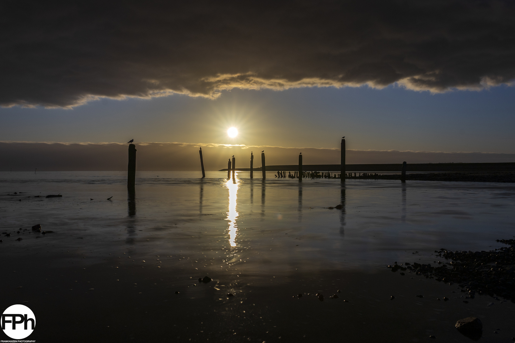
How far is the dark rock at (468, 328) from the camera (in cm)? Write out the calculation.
Opposite edges: (455, 326), (482, 326)
Real span ≈ 34.1 cm
Apparent span = 482 - 455 = 27 px
Focal length ≈ 320 px
Depth = focal length * real span / apparent span = 320 * 34.1 / 27 = 404.1 cm
